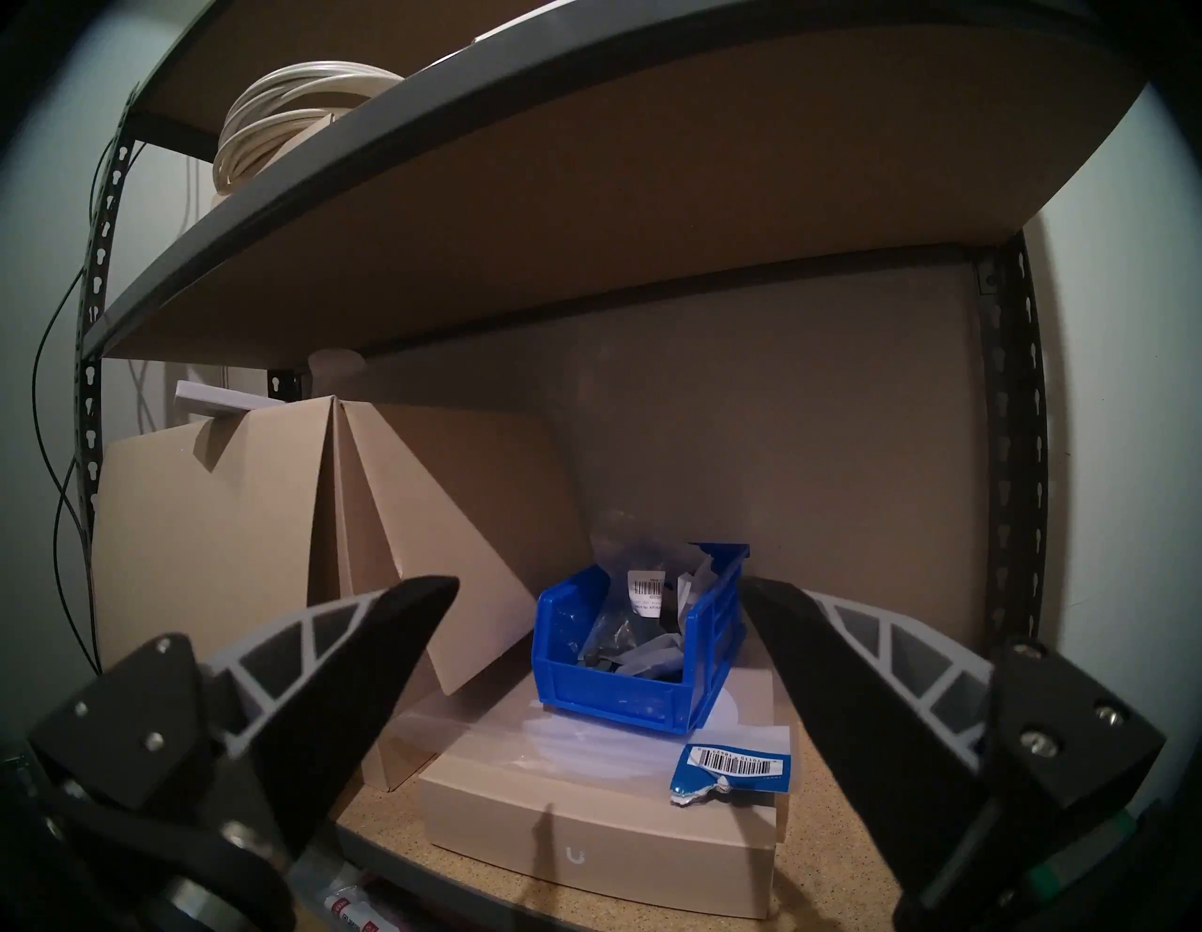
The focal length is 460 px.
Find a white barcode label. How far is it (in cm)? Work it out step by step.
Position in the image: (711, 758)
Endpoints: (689, 756), (782, 772)
Apparent span = √((782 - 689)² + (772 - 756)²) = 94 px
True span ≈ 4.6 cm
Depth = focal length · true span / apparent span = 460 · 4.6 / 94 = 22.5 cm
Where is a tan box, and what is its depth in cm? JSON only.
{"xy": [532, 794], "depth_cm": 20.6}
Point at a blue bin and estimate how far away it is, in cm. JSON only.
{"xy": [649, 703], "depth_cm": 24.7}
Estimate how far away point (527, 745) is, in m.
0.245
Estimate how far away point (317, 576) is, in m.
0.247
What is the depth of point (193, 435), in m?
0.301
